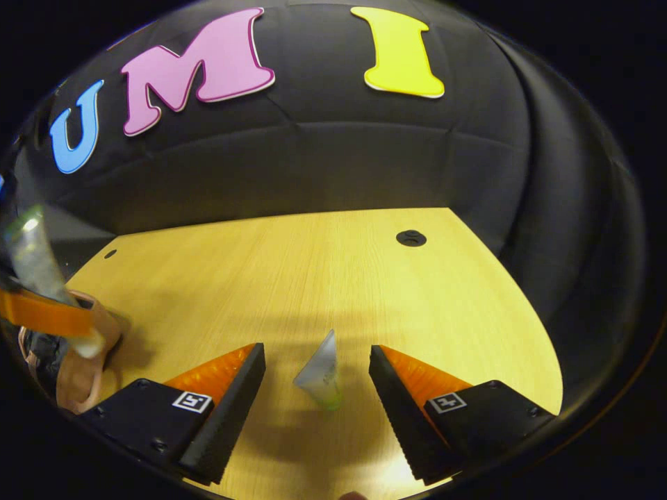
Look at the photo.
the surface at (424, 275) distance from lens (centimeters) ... 30
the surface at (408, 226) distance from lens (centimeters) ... 42
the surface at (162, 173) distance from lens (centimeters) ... 37
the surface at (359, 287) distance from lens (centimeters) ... 29
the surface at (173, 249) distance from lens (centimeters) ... 42
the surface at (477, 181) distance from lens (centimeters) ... 43
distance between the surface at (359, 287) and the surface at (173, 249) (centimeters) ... 43
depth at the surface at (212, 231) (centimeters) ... 47
